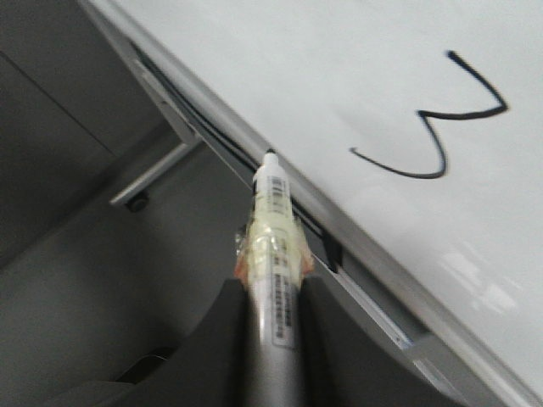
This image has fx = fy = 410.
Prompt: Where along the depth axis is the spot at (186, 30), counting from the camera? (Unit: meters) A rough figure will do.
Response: Roughly 0.30 m.

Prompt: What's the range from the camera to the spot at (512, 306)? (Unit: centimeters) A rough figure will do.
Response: 20 cm from the camera.

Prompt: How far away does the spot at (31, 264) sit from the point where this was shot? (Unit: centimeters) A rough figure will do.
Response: It's roughly 122 cm from the lens.

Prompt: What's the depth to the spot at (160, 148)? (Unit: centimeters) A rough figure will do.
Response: It's 123 cm away.

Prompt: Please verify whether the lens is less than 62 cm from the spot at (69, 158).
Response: no

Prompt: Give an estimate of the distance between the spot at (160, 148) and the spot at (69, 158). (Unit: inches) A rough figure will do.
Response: My estimate is 10 in.

